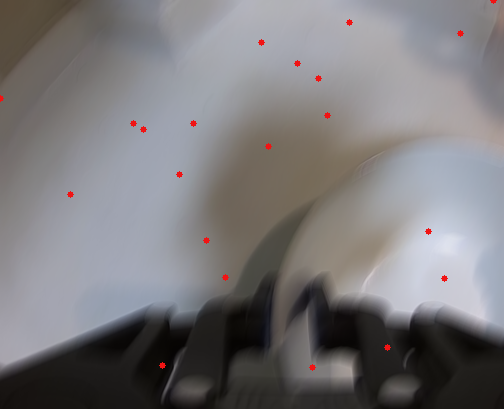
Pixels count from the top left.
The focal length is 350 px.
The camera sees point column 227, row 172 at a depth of two hundred fifty millimetres.
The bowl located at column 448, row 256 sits one hundred seventy-nine millimetres from the camera.
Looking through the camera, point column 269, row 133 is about two hundred fifty-seven millimetres away.
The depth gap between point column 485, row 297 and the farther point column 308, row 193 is sixty-four millimetres.
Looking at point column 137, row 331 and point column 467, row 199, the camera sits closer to point column 137, row 331.
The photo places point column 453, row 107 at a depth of two hundred thirty-five millimetres.
